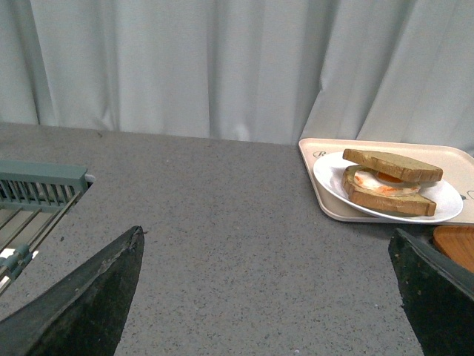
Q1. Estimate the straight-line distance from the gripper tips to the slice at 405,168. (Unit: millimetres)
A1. 411 mm.

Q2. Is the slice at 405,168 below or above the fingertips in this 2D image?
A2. Above.

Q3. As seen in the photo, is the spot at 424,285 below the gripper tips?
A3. Yes.

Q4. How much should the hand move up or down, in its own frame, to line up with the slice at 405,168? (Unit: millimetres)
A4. 133 mm down.

